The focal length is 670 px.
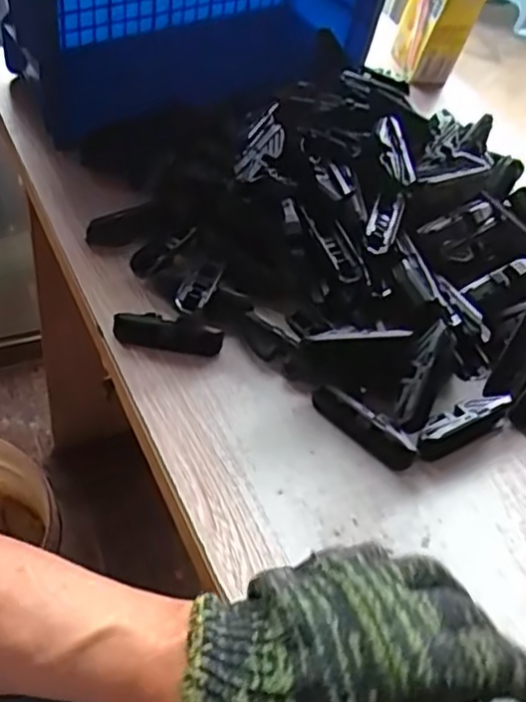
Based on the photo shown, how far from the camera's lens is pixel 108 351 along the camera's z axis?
0.459 meters

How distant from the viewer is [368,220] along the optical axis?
48.5 centimetres

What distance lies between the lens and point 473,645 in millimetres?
298

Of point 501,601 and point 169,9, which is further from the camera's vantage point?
point 169,9

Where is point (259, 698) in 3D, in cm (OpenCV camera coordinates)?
(-0.3, 14.5, 28.5)

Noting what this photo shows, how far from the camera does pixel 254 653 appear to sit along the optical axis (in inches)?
11.70

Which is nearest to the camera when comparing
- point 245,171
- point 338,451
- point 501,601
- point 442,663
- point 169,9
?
point 442,663

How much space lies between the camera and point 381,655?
0.286 m

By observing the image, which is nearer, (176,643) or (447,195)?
(176,643)

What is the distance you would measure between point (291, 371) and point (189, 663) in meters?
0.211

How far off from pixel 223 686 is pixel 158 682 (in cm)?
2.9

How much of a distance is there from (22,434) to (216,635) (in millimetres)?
1038

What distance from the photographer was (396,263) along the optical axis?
47.6 cm

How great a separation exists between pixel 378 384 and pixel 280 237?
12.1cm

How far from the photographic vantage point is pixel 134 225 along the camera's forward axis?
50.2 centimetres

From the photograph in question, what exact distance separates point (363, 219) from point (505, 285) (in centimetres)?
11.0

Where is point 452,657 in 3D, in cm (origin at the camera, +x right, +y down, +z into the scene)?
(7.6, 12.6, 29.1)

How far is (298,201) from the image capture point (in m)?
0.494

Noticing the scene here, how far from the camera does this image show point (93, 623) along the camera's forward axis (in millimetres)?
299

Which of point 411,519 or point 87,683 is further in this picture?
point 411,519

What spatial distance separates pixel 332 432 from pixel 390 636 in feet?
0.550

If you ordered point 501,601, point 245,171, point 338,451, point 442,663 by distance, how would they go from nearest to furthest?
point 442,663
point 501,601
point 338,451
point 245,171

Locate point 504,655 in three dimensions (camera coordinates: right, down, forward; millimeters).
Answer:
(98, 127, 297)
